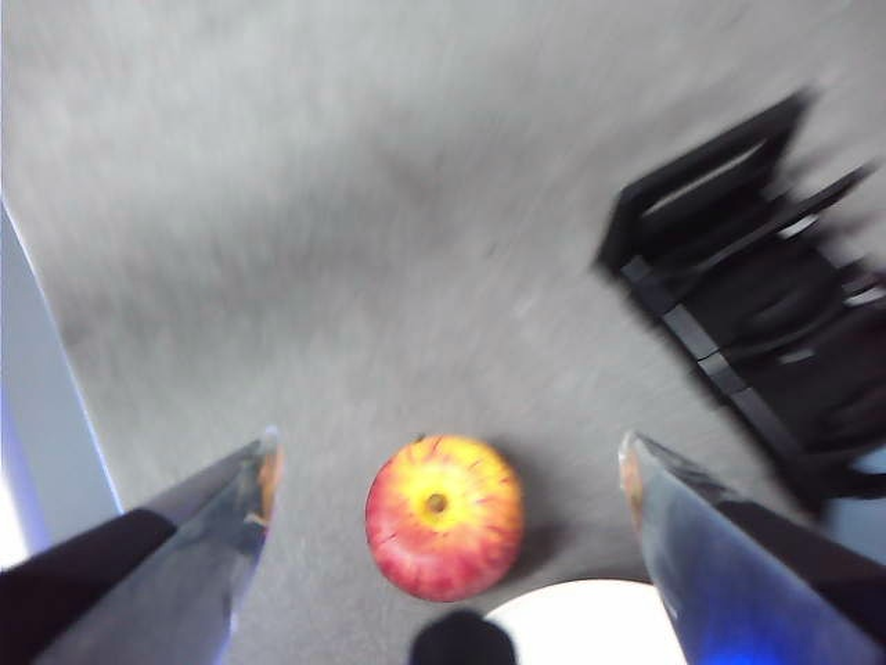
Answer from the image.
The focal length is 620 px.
deeper object, the rack at column 748, row 320 vs the apple at column 443, row 516:
rack
breadth of the apple at column 443, row 516 (mm):
66
Euclidean distance the apple at column 443, row 516 to the rack at column 748, row 320 (mm):
193
